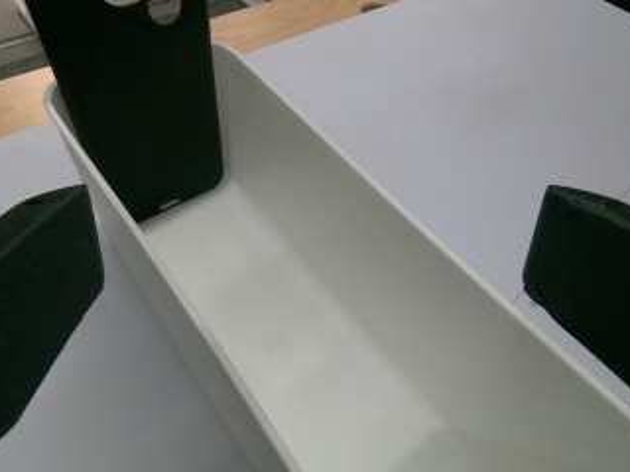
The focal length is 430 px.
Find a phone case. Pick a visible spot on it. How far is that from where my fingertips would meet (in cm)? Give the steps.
Where the fingertips would meet: at (304, 217), depth ≈ 10.8 cm
Phone case: at (134, 99), depth ≈ 21.6 cm
Ahead = object depth − fingertip depth = 21.6 − 10.8 = 10.8 cm
Right of the fingertips ≈ -8.1 cm
Down from the fingertips ≈ -6.5 cm
Total distance = √(ahead² + right² + down²) = √(10.8² + (-8.1)² + (-6.5)²) = 15.0 cm
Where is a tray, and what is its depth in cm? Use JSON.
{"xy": [449, 286], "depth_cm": 16.7}
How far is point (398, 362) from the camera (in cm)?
22.1
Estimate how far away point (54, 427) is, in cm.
19.5
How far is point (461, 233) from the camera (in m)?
0.29
